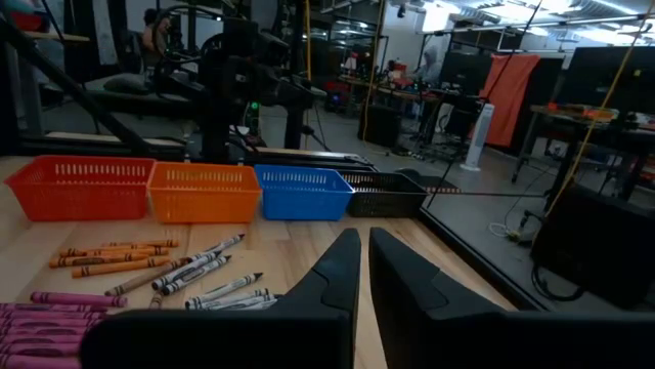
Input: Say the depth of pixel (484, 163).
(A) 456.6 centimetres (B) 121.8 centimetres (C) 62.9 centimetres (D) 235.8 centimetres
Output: A
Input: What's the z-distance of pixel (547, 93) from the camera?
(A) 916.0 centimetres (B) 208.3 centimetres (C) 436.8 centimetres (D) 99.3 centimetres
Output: C
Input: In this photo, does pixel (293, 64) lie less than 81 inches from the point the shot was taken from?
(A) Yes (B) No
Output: A
